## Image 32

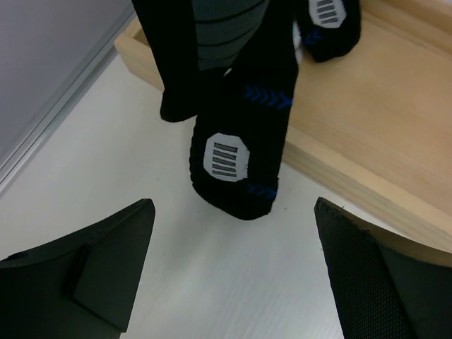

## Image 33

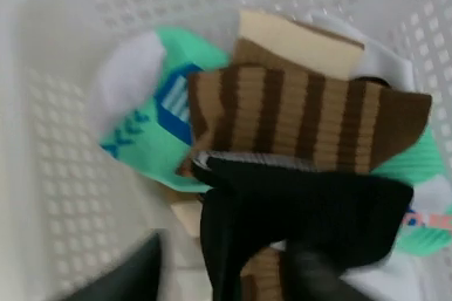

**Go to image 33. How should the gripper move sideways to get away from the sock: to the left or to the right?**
right

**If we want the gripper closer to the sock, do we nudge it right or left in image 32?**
right

